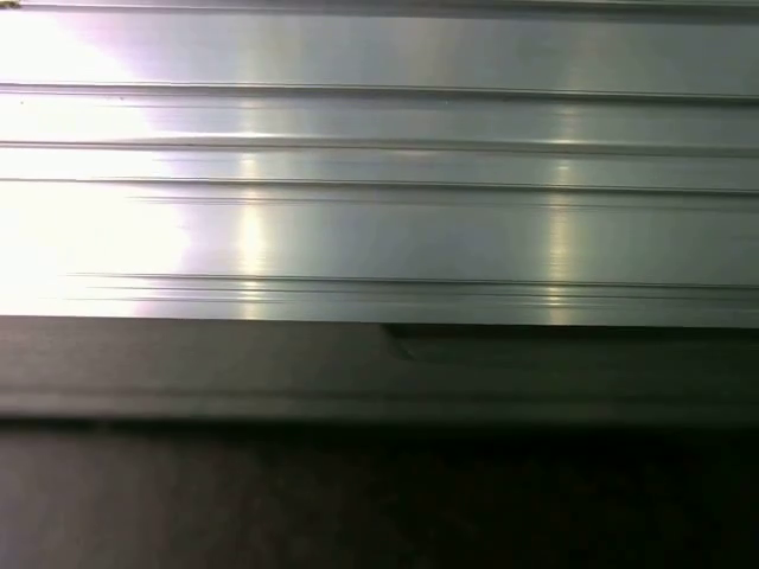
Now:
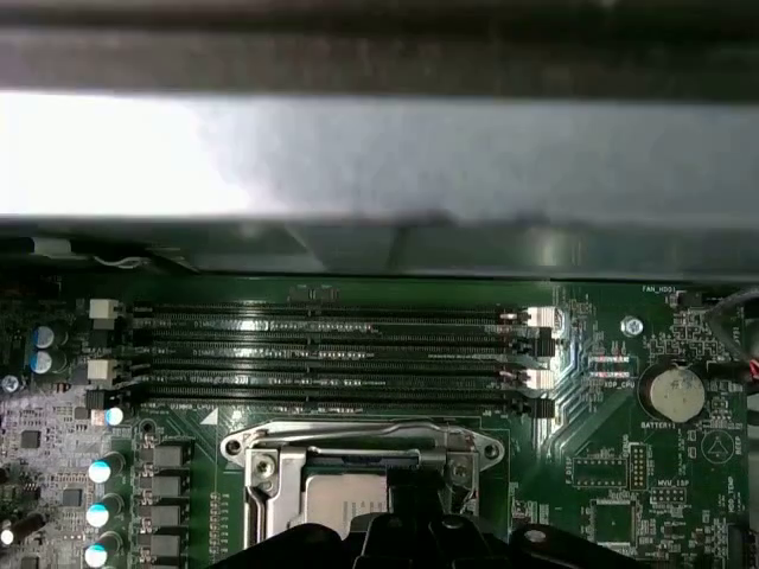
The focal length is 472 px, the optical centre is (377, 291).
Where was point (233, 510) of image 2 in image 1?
out of view
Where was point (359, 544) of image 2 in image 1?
out of view
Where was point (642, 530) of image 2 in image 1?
out of view
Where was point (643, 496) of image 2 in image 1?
out of view
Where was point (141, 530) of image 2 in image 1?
out of view
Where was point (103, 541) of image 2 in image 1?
out of view
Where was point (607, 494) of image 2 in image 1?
out of view
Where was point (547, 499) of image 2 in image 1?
out of view
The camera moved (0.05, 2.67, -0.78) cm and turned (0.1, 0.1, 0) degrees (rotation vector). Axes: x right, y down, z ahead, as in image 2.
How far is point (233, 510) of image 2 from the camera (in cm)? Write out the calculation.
Same point in image 1: out of view, so can't triangulate
Estimated depth: about 16.9 cm
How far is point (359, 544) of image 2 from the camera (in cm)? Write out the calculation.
Same point in image 1: out of view, so can't triangulate
Estimated depth: about 10.6 cm
